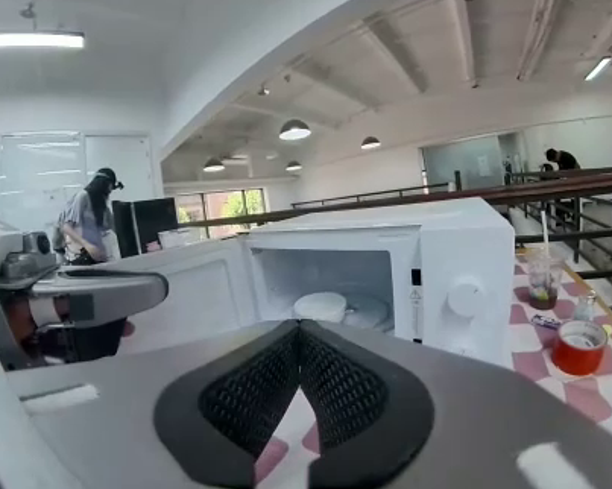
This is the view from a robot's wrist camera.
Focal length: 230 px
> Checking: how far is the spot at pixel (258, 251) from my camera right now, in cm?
48 centimetres
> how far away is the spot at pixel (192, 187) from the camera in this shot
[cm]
454 centimetres
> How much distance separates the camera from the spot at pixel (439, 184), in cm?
452 centimetres
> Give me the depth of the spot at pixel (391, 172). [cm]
510 centimetres
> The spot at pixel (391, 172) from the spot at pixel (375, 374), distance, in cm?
569 centimetres
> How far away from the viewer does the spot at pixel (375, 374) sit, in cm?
7 centimetres
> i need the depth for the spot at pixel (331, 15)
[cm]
95 centimetres
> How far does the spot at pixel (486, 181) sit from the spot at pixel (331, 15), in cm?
481 centimetres
